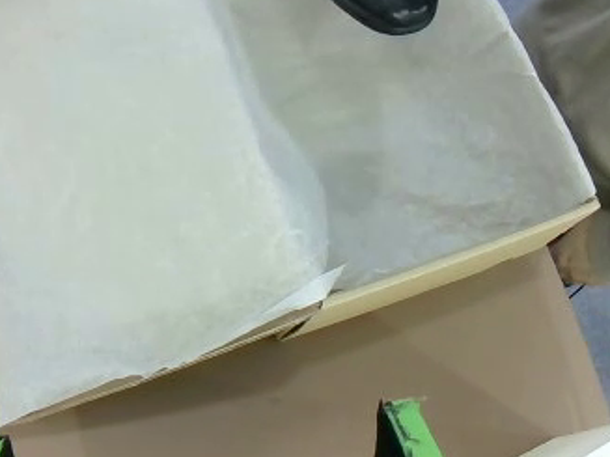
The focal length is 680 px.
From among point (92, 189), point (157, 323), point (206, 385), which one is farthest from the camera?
point (206, 385)

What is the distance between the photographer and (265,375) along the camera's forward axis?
45.6 centimetres

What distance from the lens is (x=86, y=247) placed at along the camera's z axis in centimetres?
39.9

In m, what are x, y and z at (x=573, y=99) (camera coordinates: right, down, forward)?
(0.269, -0.123, 0.627)

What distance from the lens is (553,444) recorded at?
1.487ft

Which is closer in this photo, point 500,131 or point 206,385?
point 206,385

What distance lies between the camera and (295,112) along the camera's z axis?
526mm

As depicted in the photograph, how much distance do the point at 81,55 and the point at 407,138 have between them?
264mm

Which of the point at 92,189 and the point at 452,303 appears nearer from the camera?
the point at 92,189

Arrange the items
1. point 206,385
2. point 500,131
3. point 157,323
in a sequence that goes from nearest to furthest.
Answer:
point 157,323 < point 206,385 < point 500,131

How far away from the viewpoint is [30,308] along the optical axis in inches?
15.61

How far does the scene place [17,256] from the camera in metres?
0.41

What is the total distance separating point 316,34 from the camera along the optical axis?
0.56 meters

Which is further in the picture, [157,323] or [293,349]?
[293,349]

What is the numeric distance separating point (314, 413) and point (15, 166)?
0.27 meters

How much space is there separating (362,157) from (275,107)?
7.9cm

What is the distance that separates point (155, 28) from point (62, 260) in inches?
6.24

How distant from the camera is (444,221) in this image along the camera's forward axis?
524 millimetres

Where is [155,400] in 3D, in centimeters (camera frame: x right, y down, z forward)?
(-9.8, 11.6, 43.4)

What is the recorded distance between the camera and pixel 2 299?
1.327 ft

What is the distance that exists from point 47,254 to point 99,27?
156mm

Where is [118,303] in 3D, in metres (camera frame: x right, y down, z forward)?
(-0.108, 0.044, 0.383)

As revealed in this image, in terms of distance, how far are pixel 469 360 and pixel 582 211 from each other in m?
0.14
